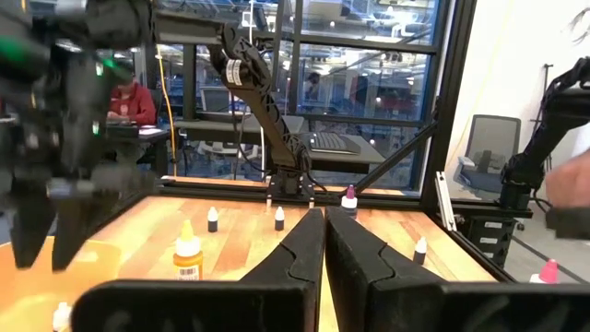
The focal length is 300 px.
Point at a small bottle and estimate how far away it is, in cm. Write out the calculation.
Pixel: (189, 254)
Edge pixels: (176, 249), (200, 249)
Span in the image = 200 − 176 = 24 px
Actual span ≈ 2.7 cm
Distance from the camera = focal length × actual span ÷ span in the image = 300 × 2.7 ÷ 24 = 33.8 cm
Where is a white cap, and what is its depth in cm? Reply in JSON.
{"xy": [62, 313], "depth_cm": 30.5}
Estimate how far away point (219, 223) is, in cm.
62.8
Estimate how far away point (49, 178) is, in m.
0.262
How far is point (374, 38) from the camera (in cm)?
309.0
